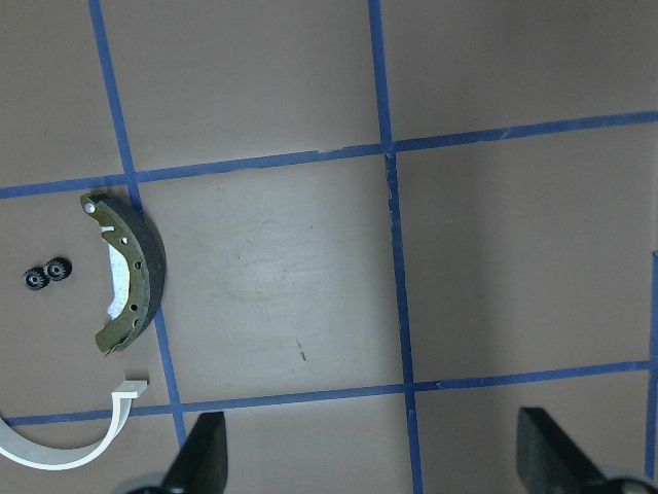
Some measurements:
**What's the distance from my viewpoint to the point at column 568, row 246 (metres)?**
0.446

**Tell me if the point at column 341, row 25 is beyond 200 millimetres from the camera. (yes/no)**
yes

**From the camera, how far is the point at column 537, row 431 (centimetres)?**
13.0

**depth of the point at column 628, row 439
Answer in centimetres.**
48.9

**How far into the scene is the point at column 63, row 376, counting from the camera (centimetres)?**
49.2

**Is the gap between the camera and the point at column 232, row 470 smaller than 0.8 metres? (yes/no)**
yes

